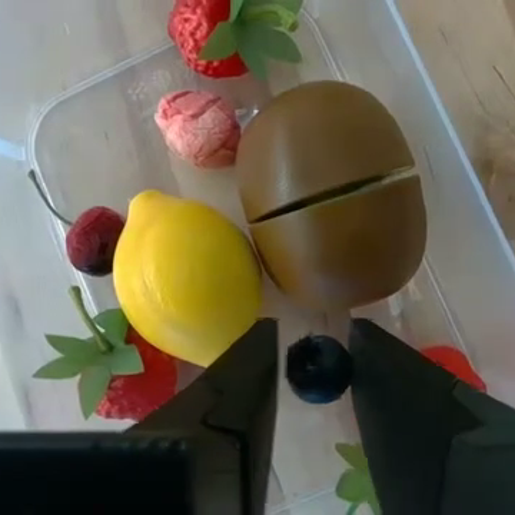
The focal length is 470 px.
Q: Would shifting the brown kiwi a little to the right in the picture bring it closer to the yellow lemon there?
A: no
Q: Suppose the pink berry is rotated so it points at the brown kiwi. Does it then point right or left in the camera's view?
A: right
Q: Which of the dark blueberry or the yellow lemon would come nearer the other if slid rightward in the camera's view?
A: the yellow lemon
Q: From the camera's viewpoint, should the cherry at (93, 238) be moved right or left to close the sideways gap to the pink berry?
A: right
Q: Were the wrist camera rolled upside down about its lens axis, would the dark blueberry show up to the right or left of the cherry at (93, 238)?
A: left
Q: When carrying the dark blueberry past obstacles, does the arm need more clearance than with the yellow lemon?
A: no
